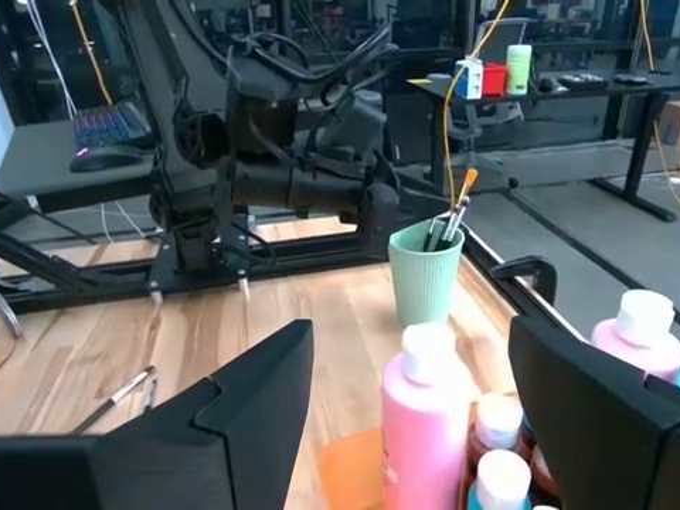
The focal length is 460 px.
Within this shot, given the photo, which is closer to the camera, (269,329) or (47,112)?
(269,329)

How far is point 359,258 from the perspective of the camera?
64.3 centimetres

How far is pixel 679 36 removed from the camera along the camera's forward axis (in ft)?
12.497

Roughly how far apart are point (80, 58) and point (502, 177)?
300.6 cm

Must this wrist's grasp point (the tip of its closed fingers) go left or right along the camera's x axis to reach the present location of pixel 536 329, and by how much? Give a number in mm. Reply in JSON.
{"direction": "right", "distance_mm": 22}

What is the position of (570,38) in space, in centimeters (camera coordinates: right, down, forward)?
(184.1, -172.9, 350.9)

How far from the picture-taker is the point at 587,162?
3604 mm

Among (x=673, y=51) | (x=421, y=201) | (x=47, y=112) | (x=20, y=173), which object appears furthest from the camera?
(x=673, y=51)

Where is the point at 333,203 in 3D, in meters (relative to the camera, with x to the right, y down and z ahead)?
(-0.005, -0.046, 0.411)

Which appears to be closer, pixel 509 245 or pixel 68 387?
pixel 68 387

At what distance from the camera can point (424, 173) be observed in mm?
3577

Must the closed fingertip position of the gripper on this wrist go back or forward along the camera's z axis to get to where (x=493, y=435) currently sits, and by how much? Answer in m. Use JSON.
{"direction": "forward", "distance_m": 0.155}

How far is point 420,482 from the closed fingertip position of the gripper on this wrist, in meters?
0.187

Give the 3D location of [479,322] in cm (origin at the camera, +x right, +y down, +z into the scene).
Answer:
(15.9, 7.6, 50.9)

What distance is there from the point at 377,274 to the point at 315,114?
11.44 inches

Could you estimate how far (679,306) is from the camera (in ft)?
6.125

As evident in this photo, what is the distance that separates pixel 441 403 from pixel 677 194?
3576mm

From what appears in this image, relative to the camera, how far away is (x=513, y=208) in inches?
114.74

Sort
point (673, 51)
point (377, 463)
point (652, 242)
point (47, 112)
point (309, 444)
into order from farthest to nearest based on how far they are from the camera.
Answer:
point (673, 51) → point (47, 112) → point (652, 242) → point (309, 444) → point (377, 463)

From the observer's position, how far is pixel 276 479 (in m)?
0.079

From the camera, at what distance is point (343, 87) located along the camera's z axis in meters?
0.372

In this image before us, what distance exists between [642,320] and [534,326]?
7.67 inches

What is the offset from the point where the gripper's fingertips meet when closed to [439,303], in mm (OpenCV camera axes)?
(87, 33, 373)

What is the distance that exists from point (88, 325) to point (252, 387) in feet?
1.849

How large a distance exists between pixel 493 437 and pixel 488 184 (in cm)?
324.0

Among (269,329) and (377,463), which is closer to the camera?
(377,463)

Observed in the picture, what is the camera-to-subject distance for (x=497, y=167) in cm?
357.3
